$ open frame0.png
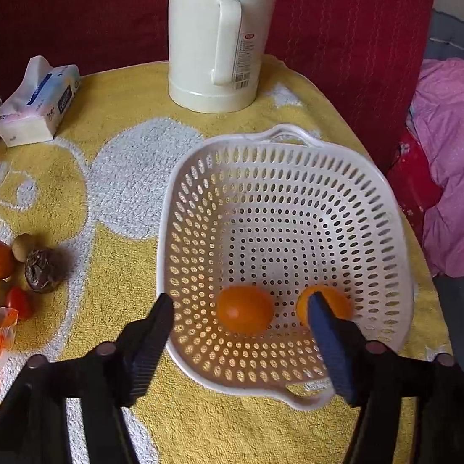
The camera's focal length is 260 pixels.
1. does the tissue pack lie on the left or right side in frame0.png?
Left
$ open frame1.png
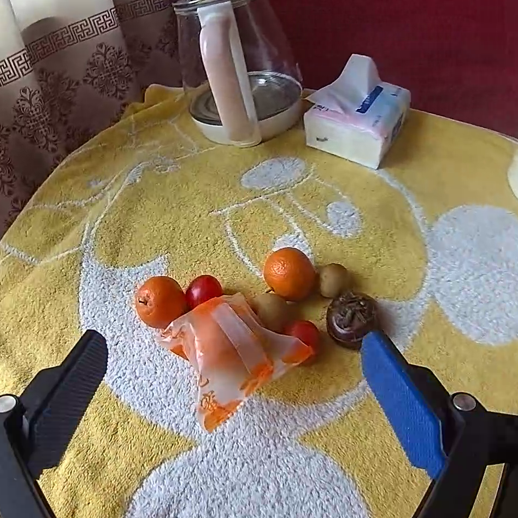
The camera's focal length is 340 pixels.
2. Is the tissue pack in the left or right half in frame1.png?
Right
